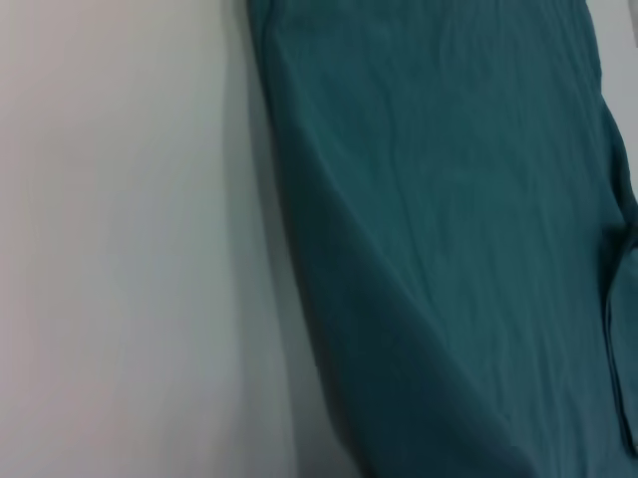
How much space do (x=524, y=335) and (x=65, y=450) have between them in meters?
0.26

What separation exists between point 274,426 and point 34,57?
119 mm

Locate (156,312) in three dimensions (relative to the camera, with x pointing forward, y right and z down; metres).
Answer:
(0.159, -0.041, 0.018)

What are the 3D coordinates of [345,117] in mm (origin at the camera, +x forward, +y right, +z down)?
(242, 13, -50)

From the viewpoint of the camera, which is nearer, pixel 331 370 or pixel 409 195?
pixel 331 370

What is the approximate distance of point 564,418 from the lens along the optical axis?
1.148 feet

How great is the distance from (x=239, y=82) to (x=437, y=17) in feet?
0.58

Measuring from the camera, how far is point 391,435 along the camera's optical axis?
0.688ft

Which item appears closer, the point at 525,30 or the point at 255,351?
the point at 255,351

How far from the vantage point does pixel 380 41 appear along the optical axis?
0.918 feet

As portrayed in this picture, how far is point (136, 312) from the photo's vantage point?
0.505ft

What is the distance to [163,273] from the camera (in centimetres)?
16.3

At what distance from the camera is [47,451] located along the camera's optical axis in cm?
13.0

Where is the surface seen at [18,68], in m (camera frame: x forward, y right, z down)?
(0.143, -0.069, -0.041)

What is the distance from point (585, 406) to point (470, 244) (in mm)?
154

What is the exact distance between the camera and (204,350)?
0.17 m

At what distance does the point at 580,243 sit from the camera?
44.8cm

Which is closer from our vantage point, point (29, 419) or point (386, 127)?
point (29, 419)

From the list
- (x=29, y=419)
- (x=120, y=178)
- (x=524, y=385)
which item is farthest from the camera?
(x=524, y=385)

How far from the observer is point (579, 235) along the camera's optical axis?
45.0cm

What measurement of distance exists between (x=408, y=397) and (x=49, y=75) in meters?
0.15

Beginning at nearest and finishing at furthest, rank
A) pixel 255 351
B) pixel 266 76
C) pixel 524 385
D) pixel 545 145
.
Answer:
pixel 255 351 < pixel 266 76 < pixel 524 385 < pixel 545 145

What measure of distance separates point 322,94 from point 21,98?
0.378ft
